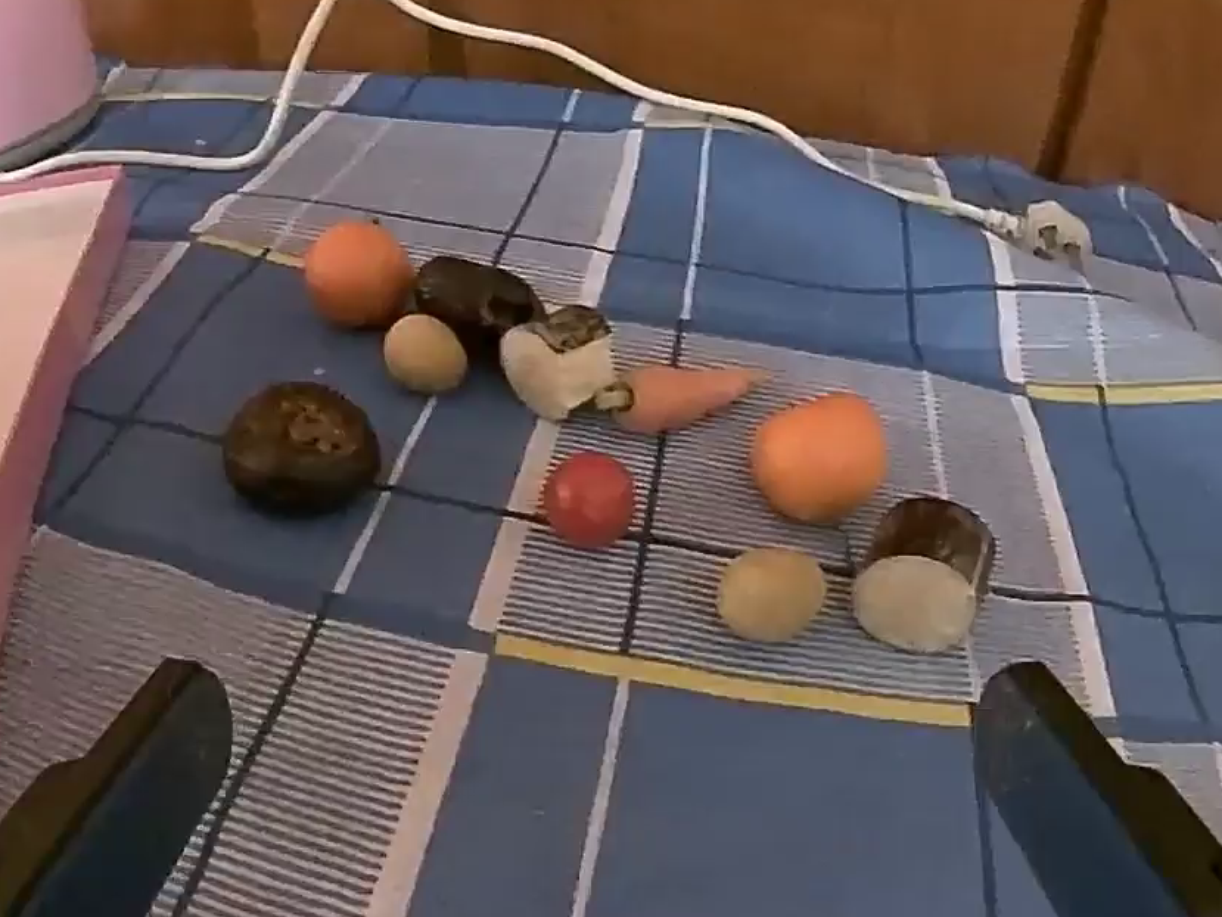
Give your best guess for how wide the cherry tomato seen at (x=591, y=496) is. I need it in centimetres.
2.5 centimetres
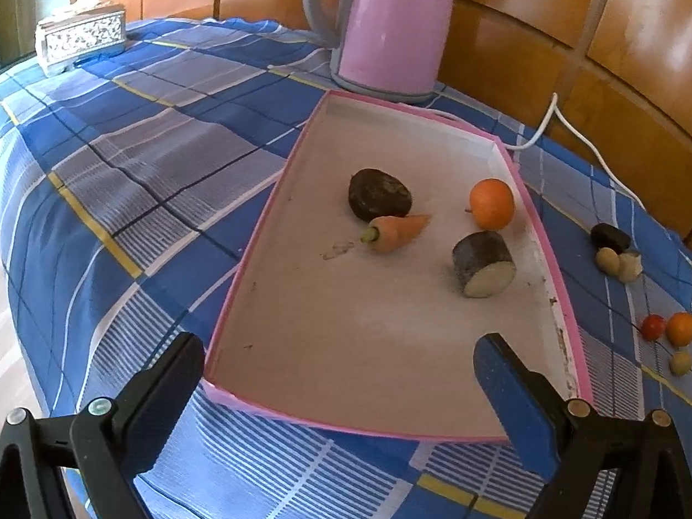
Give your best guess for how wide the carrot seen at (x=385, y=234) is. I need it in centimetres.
2.0 centimetres
